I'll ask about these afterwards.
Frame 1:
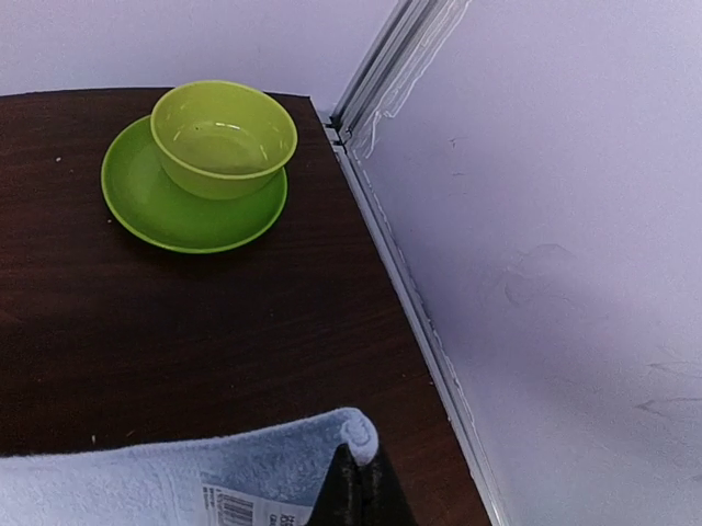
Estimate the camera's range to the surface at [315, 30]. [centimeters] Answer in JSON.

{"result_cm": 32.9}

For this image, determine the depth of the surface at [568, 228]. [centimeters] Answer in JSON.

{"result_cm": 25.1}

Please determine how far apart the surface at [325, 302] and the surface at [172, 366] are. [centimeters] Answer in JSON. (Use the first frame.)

{"result_cm": 12.3}

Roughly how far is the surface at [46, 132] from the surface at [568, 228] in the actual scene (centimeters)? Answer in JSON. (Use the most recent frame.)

{"result_cm": 44.0}

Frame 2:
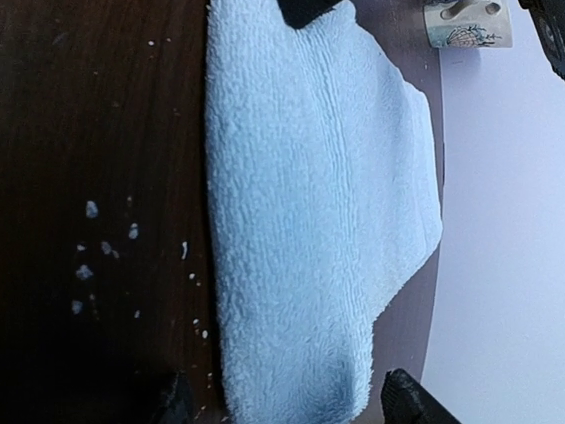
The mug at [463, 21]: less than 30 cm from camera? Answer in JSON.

{"result": false}

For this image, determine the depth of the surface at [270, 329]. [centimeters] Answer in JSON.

{"result_cm": 10.9}

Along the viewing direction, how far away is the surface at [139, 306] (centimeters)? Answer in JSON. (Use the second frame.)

{"result_cm": 8.2}

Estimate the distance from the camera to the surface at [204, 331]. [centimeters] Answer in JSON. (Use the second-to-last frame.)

{"result_cm": 22.8}

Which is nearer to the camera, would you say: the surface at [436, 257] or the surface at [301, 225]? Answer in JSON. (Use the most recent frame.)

{"result": "surface at [301, 225]"}

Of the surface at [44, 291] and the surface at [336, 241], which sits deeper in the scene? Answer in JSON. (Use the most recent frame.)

{"result": "surface at [336, 241]"}

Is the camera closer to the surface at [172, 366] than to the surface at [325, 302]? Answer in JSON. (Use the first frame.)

{"result": true}

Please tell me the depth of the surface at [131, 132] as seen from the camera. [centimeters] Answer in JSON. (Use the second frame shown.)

{"result_cm": 7.8}

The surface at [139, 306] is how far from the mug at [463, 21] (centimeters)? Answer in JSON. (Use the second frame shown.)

{"result_cm": 55.0}

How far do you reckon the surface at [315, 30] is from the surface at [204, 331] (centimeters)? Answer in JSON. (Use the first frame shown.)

{"result_cm": 30.5}

